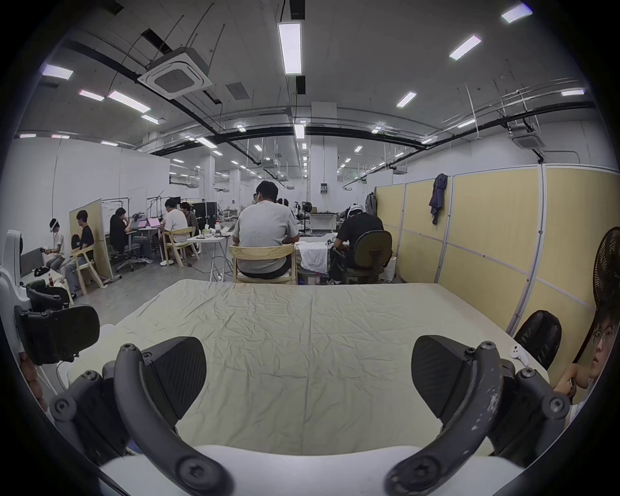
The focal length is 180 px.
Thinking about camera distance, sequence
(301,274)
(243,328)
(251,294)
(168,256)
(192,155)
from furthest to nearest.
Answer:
(192,155) → (168,256) → (301,274) → (251,294) → (243,328)

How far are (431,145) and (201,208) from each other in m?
9.07

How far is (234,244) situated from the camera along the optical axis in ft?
4.82

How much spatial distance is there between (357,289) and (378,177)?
3.11 meters

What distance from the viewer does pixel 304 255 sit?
2.19 metres

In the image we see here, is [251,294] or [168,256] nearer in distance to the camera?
[251,294]

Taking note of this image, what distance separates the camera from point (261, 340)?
668 millimetres

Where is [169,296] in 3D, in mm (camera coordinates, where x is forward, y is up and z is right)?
(905, -305, -883)

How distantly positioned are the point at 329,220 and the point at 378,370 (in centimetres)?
609.0

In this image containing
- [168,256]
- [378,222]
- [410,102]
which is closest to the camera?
[378,222]

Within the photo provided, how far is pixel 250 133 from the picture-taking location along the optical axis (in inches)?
212.52

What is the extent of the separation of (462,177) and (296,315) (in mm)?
1775

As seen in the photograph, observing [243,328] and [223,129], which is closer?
[243,328]

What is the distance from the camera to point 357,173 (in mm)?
7037

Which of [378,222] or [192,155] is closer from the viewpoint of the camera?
[378,222]

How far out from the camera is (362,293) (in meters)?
1.09

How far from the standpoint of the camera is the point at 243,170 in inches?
269.31

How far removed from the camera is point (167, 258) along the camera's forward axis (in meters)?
2.79

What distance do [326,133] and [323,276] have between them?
539.1 cm

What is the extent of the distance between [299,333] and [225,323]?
0.35m

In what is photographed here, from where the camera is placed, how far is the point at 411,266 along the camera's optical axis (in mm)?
2107

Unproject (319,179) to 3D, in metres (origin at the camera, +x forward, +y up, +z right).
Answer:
(6.350, 2.496, 0.339)

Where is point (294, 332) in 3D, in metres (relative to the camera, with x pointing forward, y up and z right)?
(0.732, -0.360, -0.069)
